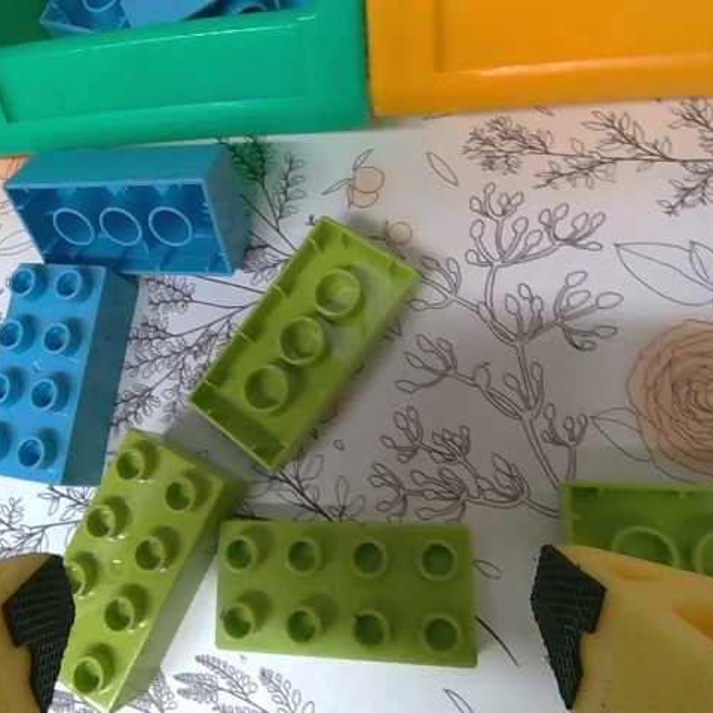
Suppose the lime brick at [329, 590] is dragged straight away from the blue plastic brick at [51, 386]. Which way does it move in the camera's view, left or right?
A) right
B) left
A

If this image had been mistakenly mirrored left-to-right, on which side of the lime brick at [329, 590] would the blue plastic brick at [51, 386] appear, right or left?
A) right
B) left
A

